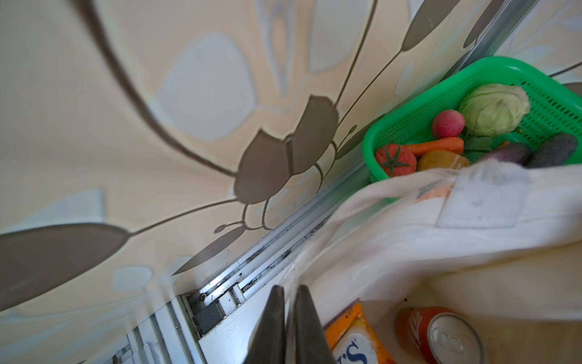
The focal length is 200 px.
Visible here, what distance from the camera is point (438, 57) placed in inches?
12.48

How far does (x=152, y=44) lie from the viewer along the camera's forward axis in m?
0.086

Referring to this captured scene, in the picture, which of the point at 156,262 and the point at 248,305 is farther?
the point at 248,305

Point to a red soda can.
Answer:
(441,337)

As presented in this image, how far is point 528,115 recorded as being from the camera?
38.8 cm

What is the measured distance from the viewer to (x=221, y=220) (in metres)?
0.243

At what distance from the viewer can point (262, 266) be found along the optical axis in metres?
0.385

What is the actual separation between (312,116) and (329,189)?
10.32 inches

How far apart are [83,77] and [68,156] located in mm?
40

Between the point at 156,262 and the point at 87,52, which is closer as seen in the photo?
the point at 87,52

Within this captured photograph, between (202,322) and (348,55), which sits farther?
(202,322)

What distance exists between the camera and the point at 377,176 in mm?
320

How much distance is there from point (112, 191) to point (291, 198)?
0.859 feet

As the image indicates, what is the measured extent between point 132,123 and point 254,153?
0.097 metres

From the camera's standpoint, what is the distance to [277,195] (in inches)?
12.06

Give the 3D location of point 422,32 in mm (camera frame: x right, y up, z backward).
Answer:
(148, 157, -226)

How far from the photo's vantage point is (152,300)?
11.53 inches

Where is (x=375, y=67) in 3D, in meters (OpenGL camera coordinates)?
(0.090, 0.114, -0.216)
